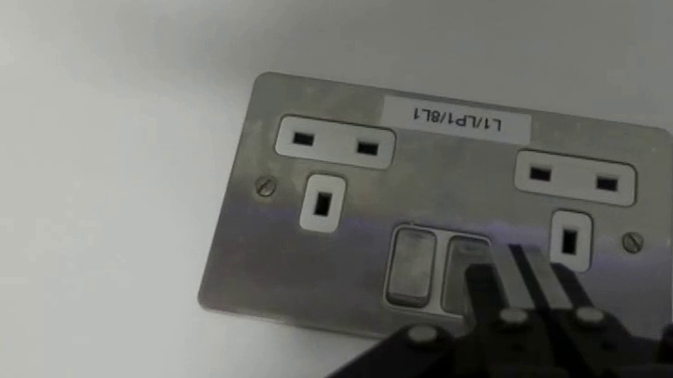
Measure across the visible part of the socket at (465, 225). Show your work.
Actual size ≈ 14.5 cm
Opposite edges: (226, 191), (672, 255)
Apparent size = √((672 - 226)² + (255 - 191)²) = 451 px
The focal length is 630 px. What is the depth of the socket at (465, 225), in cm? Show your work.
Distance = focal length × actual size / apparent size = 630 × 14.5 / 451 = 20.3 cm
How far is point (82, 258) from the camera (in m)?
0.203
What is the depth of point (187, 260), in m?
0.203
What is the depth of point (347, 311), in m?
0.196
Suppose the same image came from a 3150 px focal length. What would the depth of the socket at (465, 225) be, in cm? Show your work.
Distance = focal length × actual size / apparent size = 3150 × 14.5 / 451 = 101.3 cm
